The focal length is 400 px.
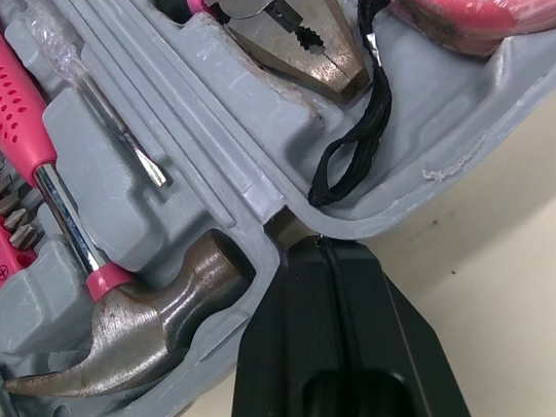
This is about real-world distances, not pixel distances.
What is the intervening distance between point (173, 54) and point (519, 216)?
10.3 cm

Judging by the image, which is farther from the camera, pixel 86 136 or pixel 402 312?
pixel 86 136

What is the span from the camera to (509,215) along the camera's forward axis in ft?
0.313

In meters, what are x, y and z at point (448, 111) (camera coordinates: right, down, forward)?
(0.040, -0.023, 0.093)

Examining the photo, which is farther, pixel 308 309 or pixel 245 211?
pixel 245 211

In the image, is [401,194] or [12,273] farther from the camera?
[12,273]

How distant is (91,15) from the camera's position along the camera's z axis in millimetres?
133

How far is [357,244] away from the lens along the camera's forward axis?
0.090m

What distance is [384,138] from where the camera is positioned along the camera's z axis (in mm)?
100

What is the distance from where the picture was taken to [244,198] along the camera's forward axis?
0.328 feet

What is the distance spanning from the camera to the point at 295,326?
66 millimetres

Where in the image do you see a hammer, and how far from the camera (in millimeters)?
(146, 337), 105 millimeters

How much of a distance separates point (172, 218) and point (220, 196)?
0.062ft

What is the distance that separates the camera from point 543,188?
0.094 metres

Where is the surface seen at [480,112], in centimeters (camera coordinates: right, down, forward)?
(4.4, -2.1, 8.7)

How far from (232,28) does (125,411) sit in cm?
10.7

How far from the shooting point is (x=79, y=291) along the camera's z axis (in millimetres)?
115

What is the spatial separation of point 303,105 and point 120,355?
81 mm
